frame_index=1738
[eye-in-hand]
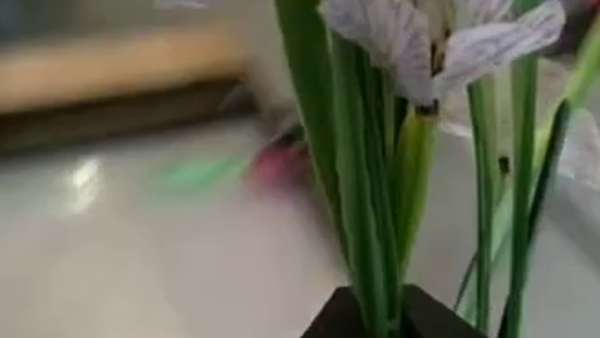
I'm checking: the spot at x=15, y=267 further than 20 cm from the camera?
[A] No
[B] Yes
B
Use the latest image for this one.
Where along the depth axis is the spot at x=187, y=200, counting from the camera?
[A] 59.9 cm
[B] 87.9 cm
A
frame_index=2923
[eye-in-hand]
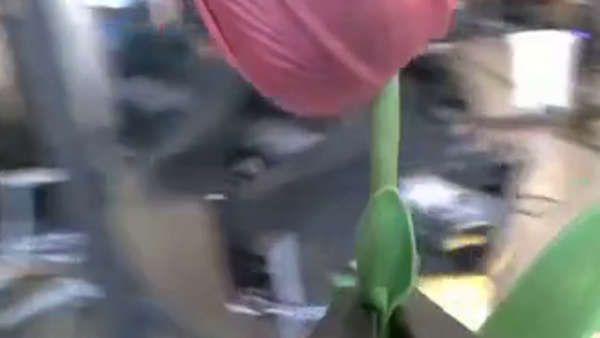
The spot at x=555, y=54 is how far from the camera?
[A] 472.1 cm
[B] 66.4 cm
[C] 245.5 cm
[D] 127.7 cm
A
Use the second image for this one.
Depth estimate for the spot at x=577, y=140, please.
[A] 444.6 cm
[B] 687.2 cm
A
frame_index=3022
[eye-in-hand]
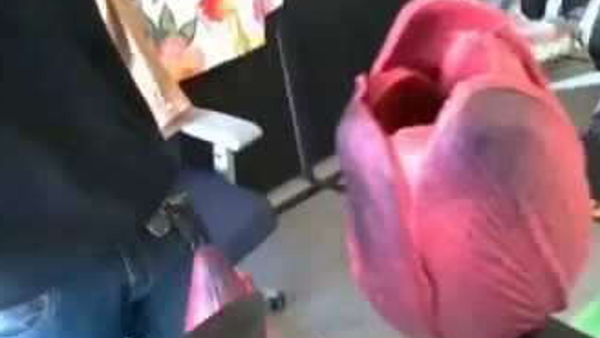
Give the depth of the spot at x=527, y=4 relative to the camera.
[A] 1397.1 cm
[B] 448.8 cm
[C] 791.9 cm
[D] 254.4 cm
D
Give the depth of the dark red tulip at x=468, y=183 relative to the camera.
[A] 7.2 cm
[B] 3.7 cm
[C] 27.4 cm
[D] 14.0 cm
A
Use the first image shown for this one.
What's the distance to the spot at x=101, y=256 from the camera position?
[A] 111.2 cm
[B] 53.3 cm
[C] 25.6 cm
B
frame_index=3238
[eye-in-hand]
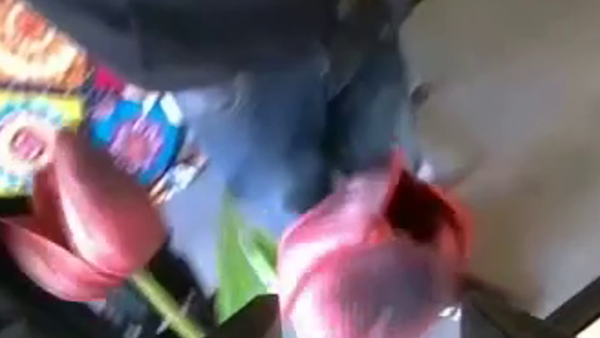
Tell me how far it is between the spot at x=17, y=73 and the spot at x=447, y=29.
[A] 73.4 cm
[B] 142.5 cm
B
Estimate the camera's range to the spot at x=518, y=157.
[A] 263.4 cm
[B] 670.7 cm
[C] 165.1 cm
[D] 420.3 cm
C
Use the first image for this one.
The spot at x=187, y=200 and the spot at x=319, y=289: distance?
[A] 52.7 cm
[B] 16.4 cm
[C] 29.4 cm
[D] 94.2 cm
B
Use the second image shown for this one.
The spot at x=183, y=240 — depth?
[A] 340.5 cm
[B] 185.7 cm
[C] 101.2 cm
A
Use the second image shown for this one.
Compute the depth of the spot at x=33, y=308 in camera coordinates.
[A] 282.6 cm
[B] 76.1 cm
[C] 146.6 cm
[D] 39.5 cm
A
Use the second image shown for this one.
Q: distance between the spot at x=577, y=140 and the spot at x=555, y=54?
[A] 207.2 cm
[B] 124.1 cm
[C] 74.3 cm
C
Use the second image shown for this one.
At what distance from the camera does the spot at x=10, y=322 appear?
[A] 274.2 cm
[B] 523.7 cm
A
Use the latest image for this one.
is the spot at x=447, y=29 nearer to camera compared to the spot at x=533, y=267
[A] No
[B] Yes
A
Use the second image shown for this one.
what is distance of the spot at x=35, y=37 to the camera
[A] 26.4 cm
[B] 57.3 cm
B
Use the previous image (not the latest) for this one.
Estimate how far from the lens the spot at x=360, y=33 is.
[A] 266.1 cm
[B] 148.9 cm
A
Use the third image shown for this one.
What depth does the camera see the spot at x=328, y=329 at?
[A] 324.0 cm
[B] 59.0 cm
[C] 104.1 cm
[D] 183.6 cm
D
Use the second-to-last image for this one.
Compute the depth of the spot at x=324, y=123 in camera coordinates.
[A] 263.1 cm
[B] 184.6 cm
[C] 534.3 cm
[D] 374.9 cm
A
